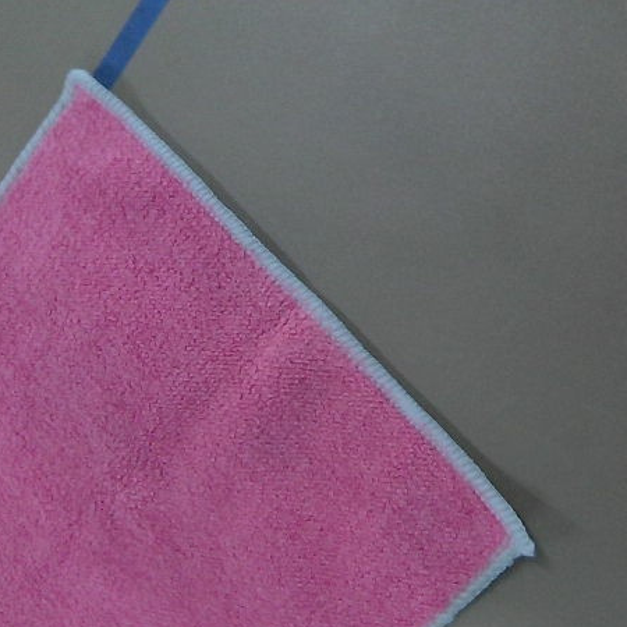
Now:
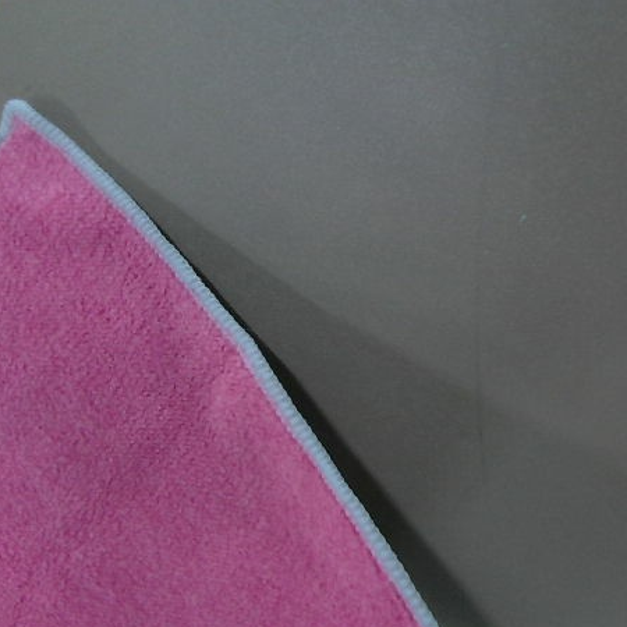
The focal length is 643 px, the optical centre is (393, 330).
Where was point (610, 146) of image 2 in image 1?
out of view
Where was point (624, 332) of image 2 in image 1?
out of view
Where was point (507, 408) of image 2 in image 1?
out of view
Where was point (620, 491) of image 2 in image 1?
out of view
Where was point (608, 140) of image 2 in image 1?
out of view
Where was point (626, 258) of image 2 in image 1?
out of view
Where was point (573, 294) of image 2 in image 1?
out of view
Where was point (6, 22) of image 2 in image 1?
out of view
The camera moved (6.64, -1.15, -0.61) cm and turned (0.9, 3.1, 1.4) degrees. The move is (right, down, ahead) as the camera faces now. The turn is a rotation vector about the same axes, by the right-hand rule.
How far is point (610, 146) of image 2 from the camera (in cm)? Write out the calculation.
Same point in image 1: out of view, so can't triangulate
Estimated depth: about 18.8 cm
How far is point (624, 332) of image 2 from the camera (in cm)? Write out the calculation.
Same point in image 1: out of view, so can't triangulate
Estimated depth: about 19.1 cm
